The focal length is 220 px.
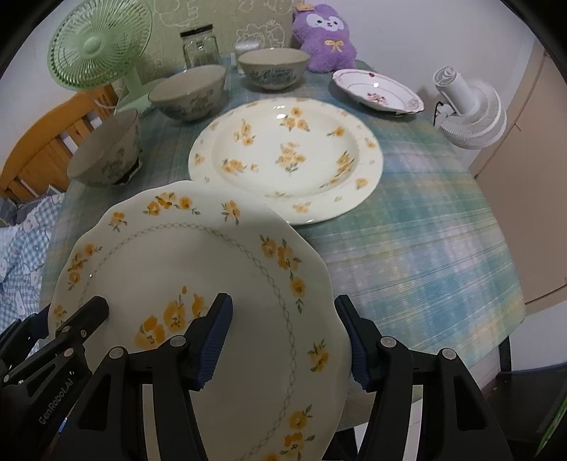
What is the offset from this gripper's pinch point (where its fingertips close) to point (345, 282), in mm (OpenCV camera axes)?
(53, -3, 50)

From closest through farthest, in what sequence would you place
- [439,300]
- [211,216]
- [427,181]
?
[211,216] → [439,300] → [427,181]

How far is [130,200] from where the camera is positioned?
0.132m

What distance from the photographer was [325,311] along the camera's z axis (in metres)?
0.094

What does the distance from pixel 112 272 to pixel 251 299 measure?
11.1 centimetres

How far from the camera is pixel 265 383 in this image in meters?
0.097

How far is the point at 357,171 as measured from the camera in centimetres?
18.9

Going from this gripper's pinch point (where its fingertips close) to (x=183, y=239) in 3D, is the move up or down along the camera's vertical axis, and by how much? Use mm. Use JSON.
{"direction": "up", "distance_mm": 39}

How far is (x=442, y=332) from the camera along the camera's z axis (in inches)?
6.03

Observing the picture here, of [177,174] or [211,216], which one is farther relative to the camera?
[177,174]

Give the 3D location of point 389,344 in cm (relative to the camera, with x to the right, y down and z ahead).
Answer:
(4.1, 3.9, 7.1)

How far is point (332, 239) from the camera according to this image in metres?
0.196

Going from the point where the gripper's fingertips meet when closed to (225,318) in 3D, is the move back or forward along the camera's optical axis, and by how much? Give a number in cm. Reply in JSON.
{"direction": "back", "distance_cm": 2.6}

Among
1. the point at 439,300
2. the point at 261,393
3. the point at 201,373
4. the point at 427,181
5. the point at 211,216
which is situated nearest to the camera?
the point at 201,373

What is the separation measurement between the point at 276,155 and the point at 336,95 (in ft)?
0.679

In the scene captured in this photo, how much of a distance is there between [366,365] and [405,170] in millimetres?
251

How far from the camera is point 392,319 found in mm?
163

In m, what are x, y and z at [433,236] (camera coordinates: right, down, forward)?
(0.165, -0.007, 0.196)

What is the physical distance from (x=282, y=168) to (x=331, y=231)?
8.6 cm

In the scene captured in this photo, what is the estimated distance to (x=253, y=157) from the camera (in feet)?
0.763

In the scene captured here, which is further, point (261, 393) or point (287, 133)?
point (287, 133)

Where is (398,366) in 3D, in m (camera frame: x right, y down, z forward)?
(0.040, 0.043, 0.059)

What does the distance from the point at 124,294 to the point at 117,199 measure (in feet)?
0.567

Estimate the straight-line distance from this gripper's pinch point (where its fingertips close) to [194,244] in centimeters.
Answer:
6.9

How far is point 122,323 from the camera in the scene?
0.384ft

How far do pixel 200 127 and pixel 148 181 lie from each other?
0.114 m

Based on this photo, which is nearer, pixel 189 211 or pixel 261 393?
pixel 261 393
